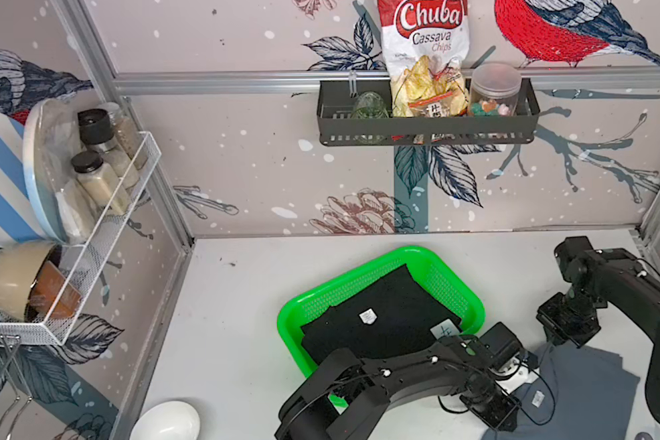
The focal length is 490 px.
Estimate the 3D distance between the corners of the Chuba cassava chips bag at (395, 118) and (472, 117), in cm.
14.2
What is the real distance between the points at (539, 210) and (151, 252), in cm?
96.0
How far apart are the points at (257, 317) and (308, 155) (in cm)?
38.7
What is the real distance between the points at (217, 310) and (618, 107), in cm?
97.1
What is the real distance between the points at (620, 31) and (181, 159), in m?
0.945
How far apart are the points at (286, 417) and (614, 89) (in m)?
0.910
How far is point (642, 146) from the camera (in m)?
1.112
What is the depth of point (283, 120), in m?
1.035
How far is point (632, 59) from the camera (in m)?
0.957
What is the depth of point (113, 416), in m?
0.980
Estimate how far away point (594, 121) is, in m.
1.058
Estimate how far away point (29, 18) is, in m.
0.775
